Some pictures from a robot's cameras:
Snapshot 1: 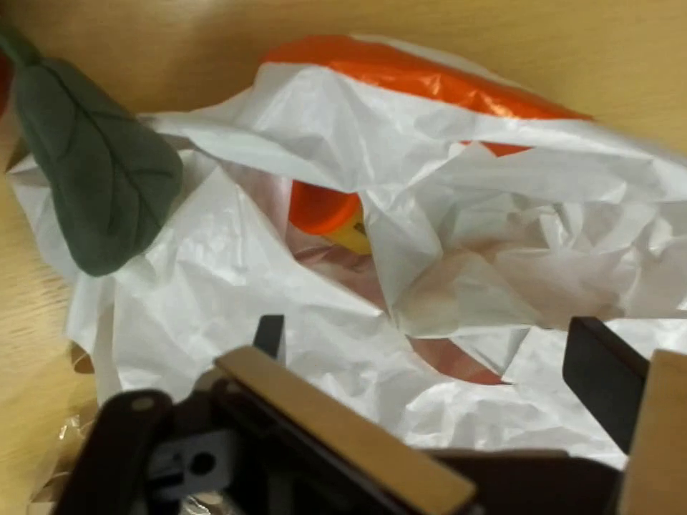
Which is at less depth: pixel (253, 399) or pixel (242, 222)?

pixel (253, 399)

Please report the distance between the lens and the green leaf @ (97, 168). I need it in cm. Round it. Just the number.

20

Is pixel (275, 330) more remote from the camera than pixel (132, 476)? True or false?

True

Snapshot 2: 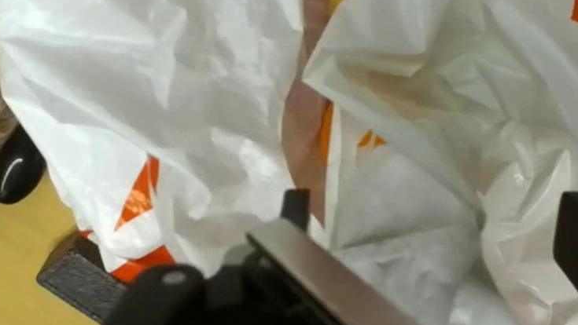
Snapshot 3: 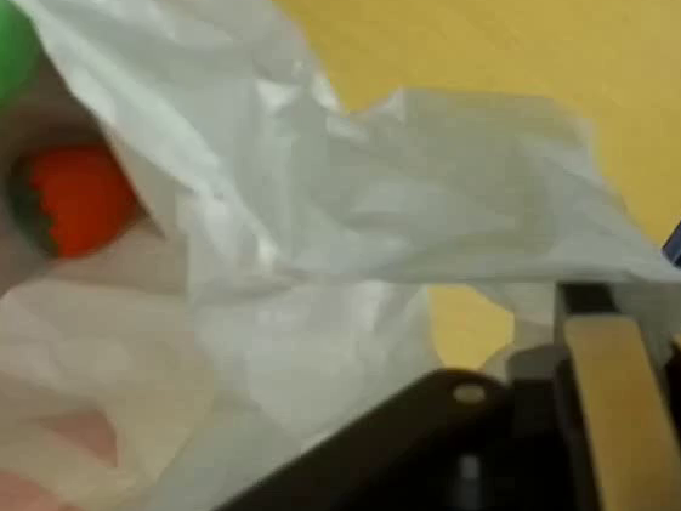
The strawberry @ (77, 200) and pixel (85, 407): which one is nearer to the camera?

strawberry @ (77, 200)

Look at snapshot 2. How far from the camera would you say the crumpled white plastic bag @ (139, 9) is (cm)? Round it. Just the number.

19

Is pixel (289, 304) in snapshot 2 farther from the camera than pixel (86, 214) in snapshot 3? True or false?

False

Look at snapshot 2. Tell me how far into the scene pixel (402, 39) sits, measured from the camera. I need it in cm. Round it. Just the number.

20

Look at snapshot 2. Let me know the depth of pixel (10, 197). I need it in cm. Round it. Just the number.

38

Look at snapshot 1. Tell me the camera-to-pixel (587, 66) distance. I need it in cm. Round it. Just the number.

37

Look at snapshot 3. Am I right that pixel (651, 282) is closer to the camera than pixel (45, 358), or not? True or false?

True

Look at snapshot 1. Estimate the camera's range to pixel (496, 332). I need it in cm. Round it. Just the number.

25

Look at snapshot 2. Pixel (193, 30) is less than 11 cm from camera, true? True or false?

False

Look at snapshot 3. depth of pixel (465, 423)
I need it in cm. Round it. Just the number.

11

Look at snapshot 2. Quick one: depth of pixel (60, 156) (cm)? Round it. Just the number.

23

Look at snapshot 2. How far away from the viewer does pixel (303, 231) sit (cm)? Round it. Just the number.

13

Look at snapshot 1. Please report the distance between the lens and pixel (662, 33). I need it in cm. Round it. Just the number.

38

